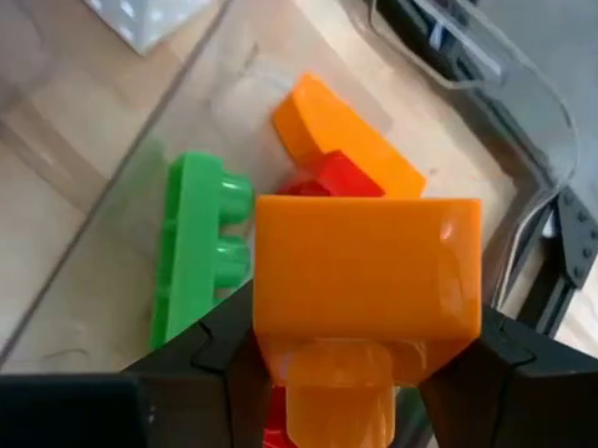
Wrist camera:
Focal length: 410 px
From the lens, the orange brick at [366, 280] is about 65 millimeters away.
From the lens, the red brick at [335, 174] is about 184 millimeters away.
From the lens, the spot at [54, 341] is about 189 millimeters away.
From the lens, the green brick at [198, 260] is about 187 millimeters away.
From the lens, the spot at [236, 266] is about 197 millimeters away.
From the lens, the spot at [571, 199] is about 329 millimeters away.
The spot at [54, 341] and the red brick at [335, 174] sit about 150 millimeters from each other.
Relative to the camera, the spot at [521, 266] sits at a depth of 296 millimeters.
